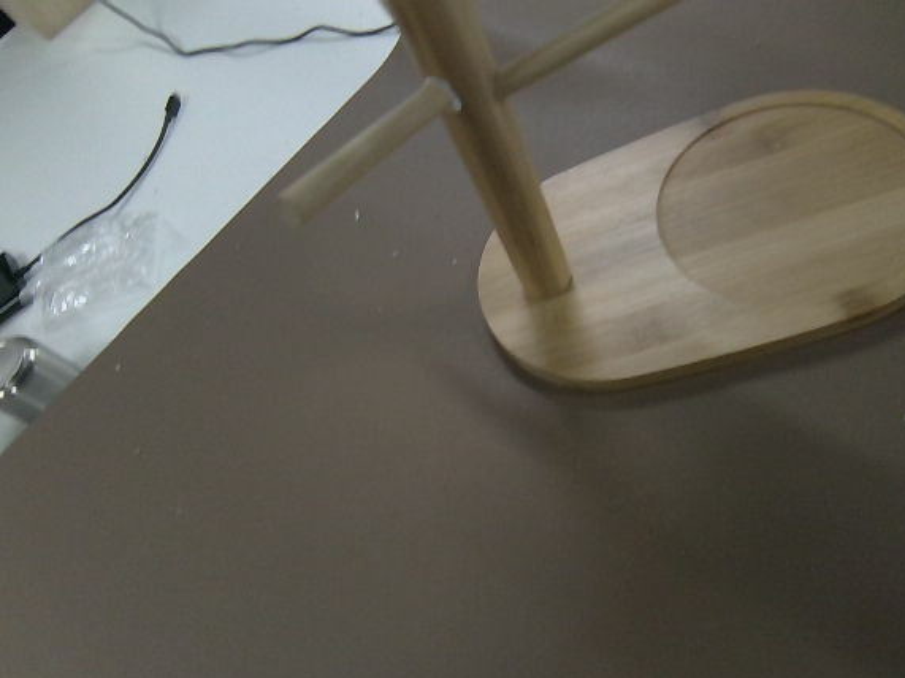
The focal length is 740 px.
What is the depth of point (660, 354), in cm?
31.8
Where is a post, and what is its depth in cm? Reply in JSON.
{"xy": [446, 35], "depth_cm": 22.1}
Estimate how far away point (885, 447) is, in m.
0.283
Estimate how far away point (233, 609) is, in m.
0.329
